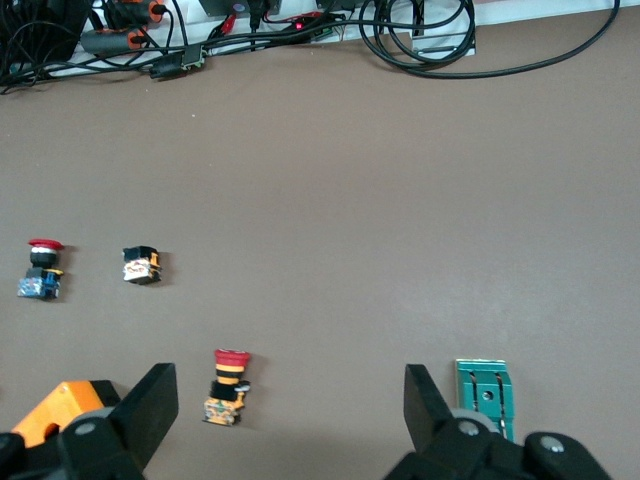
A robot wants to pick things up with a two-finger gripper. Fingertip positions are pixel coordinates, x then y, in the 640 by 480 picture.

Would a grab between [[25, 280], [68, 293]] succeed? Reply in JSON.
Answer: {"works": true}

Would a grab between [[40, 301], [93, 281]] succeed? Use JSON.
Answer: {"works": false, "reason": "finger_hits_object"}

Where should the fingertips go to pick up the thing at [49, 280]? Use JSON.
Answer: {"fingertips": [[49, 303], [60, 239]]}

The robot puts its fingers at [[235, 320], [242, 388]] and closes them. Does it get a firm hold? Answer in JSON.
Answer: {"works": false, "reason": "finger_hits_object"}

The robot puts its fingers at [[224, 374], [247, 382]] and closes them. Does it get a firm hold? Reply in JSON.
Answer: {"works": false, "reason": "too_narrow"}

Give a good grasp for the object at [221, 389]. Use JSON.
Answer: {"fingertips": [[217, 427], [247, 346]]}

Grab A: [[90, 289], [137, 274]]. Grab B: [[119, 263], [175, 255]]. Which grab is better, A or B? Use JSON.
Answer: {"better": "B", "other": "finger_hits_object"}

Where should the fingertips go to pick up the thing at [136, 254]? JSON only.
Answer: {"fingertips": [[121, 270], [175, 259]]}

